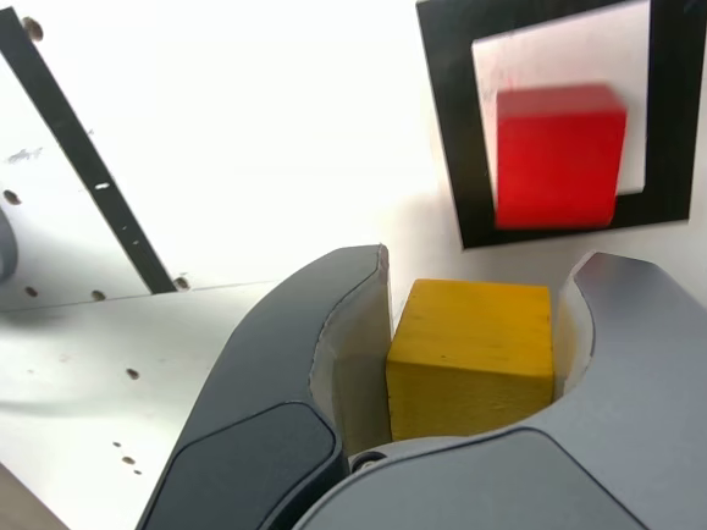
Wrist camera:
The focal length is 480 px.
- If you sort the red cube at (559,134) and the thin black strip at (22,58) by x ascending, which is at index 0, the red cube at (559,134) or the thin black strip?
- the thin black strip
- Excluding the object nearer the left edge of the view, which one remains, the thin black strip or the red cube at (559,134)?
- the red cube
